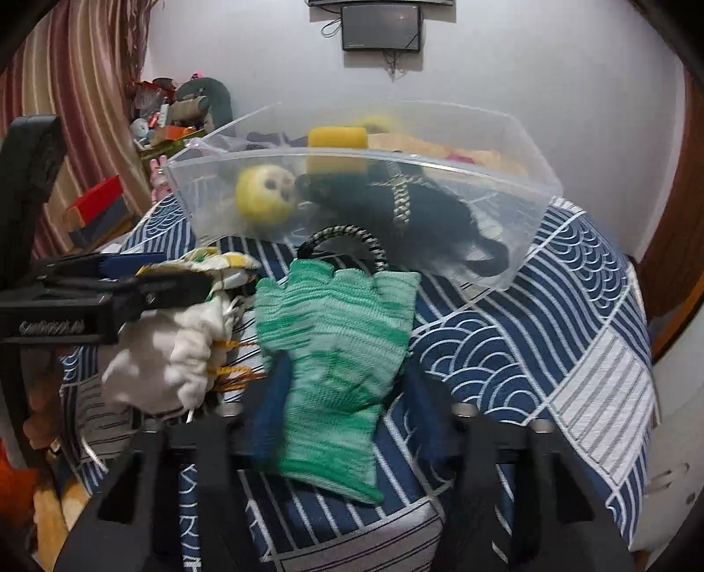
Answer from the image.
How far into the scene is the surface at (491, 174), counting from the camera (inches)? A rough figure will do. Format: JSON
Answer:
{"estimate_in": 3}
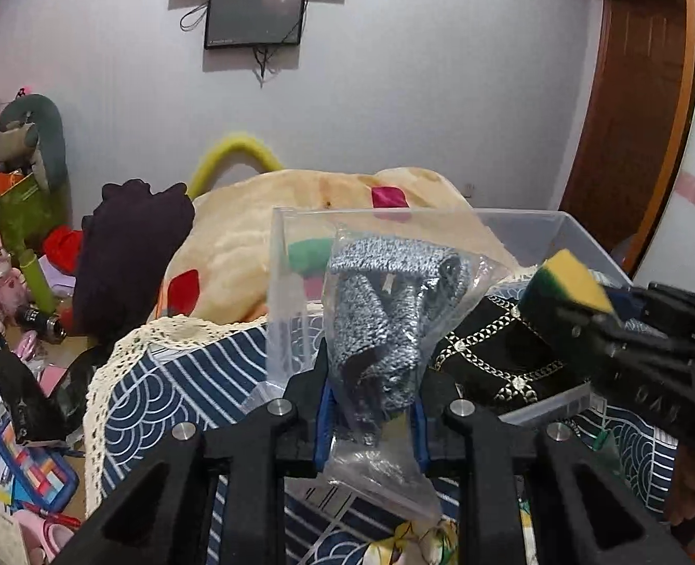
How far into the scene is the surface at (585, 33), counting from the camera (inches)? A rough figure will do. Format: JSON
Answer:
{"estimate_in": 46}
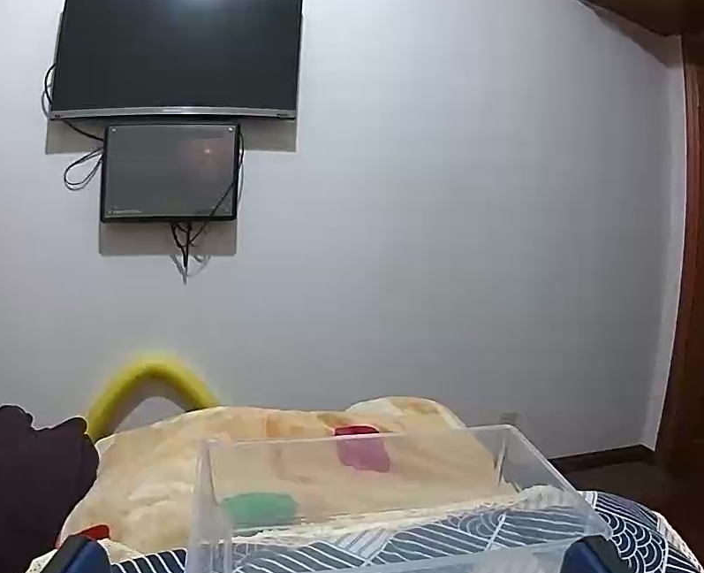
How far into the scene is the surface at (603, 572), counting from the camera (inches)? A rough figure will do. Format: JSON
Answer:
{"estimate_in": 4}
